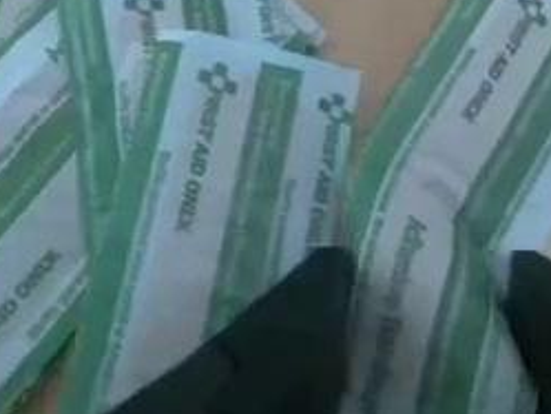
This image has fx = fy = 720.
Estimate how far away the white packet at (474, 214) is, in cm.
10.0
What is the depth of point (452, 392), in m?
0.091
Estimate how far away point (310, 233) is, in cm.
9.6
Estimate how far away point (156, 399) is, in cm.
6.3
